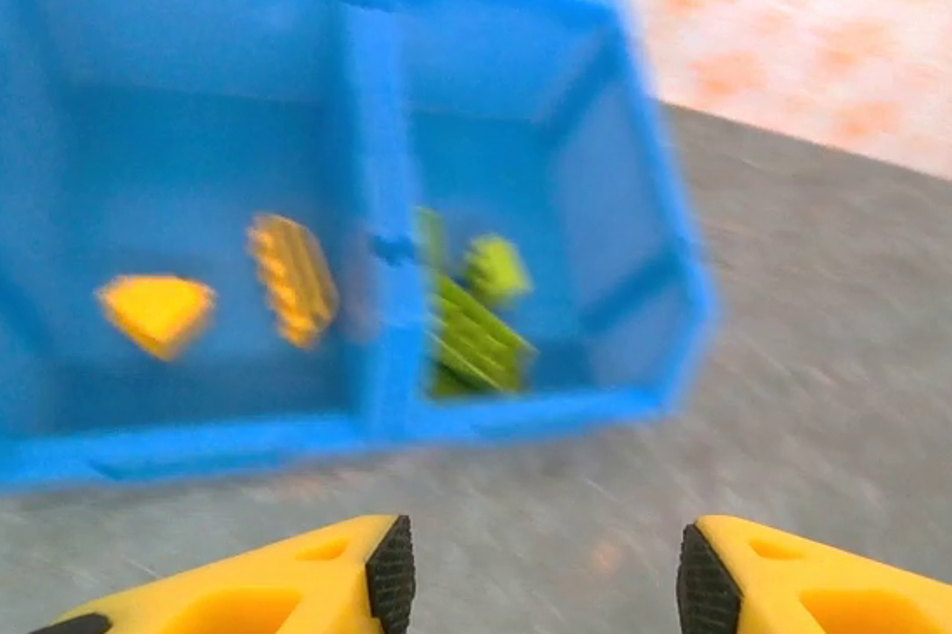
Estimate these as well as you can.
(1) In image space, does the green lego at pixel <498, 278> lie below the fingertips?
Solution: no
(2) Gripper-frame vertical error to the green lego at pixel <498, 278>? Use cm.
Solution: 8.7 down
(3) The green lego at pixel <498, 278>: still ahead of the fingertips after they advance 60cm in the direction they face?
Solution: no
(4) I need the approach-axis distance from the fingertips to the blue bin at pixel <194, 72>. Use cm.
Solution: 32.6
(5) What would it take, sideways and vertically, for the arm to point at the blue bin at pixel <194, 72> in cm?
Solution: 19.9 to the left, 1.7 up
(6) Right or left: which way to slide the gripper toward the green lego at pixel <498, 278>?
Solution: left
